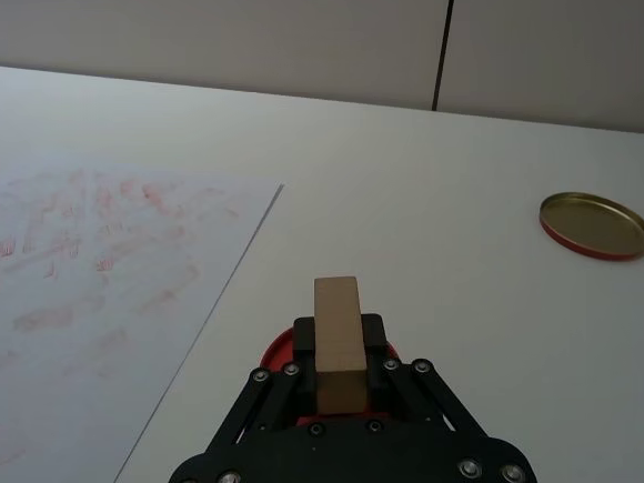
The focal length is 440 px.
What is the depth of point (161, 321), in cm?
22.5
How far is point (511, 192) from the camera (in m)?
0.321
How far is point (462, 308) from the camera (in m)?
0.237
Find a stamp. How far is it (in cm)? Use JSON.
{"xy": [338, 329], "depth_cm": 15.5}
